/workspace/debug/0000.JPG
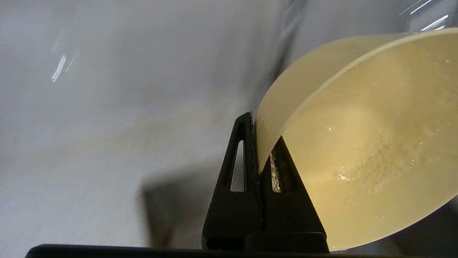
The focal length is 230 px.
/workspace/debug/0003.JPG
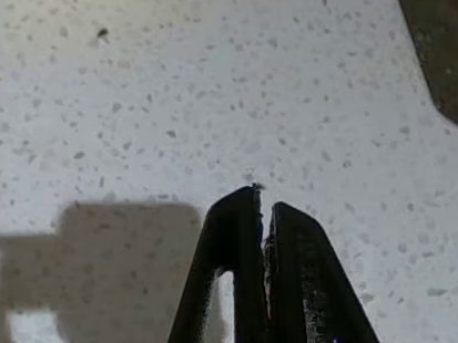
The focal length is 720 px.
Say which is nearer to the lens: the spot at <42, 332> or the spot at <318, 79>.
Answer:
I'd say the spot at <42, 332>.
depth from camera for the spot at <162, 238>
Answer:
The spot at <162, 238> sits about 256 millimetres away.
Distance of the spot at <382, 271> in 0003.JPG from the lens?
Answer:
Depth: 258 millimetres.
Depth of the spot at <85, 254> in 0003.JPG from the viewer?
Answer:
Roughly 251 millimetres.
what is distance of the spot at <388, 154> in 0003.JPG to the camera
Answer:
Maybe 278 millimetres.
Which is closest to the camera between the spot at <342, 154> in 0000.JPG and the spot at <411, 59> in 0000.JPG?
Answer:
The spot at <411, 59> in 0000.JPG is closer to the camera.
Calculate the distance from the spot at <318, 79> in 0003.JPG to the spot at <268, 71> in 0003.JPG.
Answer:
Around 20 millimetres.
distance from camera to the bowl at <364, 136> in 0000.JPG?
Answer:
The camera is 164 millimetres from the bowl at <364, 136> in 0000.JPG.
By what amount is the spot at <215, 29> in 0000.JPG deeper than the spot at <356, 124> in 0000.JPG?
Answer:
Just about 260 millimetres.
